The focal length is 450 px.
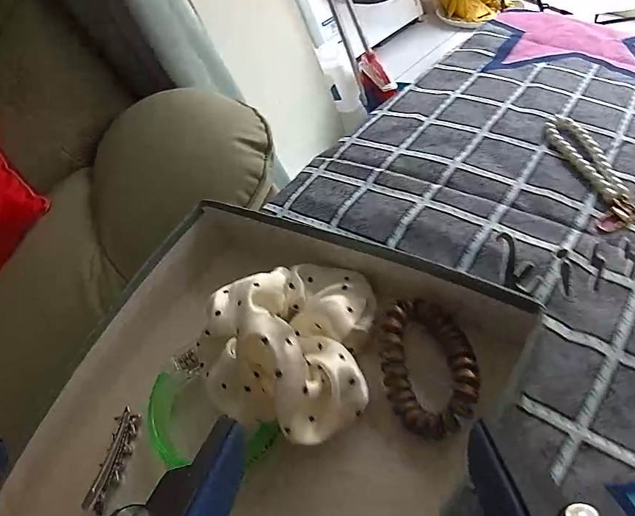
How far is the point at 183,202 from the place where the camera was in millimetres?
484

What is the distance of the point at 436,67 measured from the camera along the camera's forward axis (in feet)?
1.183

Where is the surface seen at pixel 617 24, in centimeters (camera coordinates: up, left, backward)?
(75.1, -87.6, -101.5)

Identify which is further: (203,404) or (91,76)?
(91,76)

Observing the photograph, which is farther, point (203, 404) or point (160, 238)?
point (160, 238)

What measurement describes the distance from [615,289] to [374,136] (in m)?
0.196

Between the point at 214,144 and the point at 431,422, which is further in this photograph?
the point at 214,144

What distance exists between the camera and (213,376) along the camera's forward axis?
0.183m

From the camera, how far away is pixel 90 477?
0.209 m

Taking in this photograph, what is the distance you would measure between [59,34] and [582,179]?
1.046 metres

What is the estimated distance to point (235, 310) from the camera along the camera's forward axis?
0.186 meters

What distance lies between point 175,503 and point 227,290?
0.127 metres

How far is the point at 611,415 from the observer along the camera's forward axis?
0.146 meters

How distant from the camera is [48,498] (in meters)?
0.208

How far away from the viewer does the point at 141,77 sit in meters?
0.859

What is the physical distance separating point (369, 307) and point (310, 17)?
1.231 meters

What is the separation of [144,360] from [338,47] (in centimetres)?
122.1

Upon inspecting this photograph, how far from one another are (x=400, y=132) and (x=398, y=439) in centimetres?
21.6

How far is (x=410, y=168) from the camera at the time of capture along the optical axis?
28.0 centimetres

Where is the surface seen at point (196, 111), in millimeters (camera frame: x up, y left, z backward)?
(193, 159, -556)

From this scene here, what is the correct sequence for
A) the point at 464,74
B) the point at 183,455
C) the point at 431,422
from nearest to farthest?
the point at 431,422 < the point at 183,455 < the point at 464,74

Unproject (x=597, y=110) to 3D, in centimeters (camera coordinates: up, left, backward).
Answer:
(11.2, -19.4, -26.4)

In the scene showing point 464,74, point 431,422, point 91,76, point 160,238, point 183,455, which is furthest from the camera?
point 91,76
